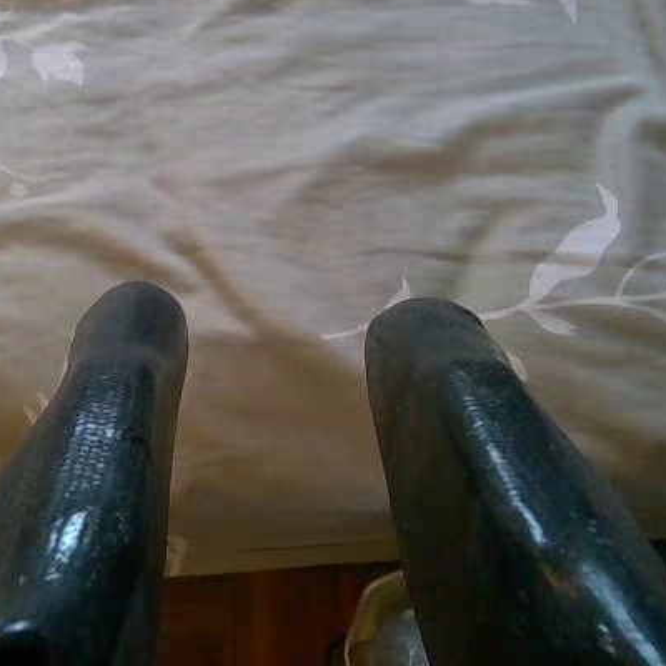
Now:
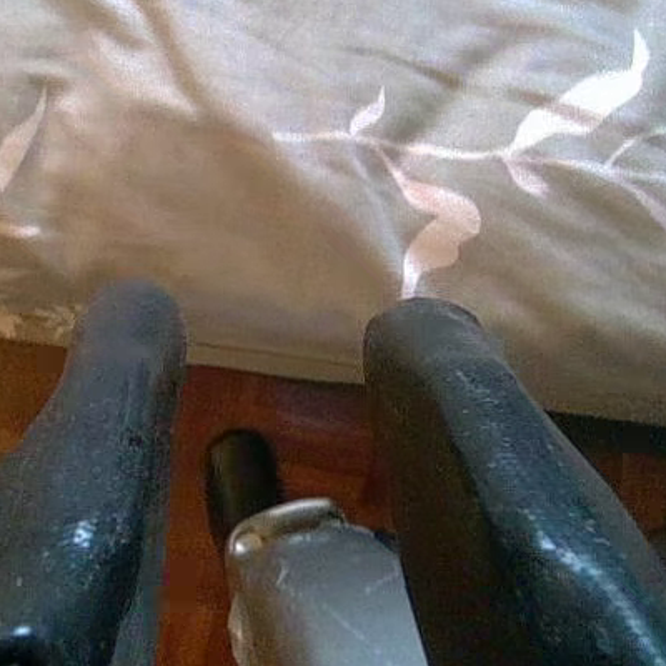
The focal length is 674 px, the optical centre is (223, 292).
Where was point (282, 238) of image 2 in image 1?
[352, 424]
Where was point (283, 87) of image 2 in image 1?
[320, 295]
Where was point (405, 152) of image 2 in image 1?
hidden
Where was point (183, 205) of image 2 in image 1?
[258, 413]
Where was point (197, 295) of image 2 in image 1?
[287, 494]
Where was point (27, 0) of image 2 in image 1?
[97, 275]
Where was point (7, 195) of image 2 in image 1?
hidden
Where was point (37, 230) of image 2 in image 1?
hidden
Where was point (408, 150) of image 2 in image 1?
hidden
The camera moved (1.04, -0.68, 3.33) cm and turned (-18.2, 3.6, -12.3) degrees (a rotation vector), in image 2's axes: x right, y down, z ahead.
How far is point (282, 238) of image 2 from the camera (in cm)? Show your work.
Same point in image 1: (352, 424)
Lens distortion: small
Without the rotation = (352, 424) rotated by (18.2, -3.6, 12.3) degrees = (299, 229)
Parallax in x = 299 - 282 = 17 px
Pixels from centre = 299 - 223 = 76 px
Depth = (focal length * move right - pixels from centre * move ahead) / parallax = (674 * 1.04 - 76 * 3.33) / 17 = (700.96 - 253.08) / 17 = 447.88 / 17 = 26.3 cm
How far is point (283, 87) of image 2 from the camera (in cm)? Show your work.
Same point in image 1: (320, 295)
Lens distortion: small
Without the rotation = (320, 295) rotated by (18.2, -3.6, 12.3) degrees = (301, 94)
Parallax in x = 301 - 283 = 18 px
Pixels from centre = 301 - 223 = 78 px
Depth = (focal length * move right - pixels from centre * move ahead) / parallax = (674 * 1.04 - 78 * 3.33) / 18 = (700.96 - 259.74) / 18 = 441.22 / 18 = 24.5 cm
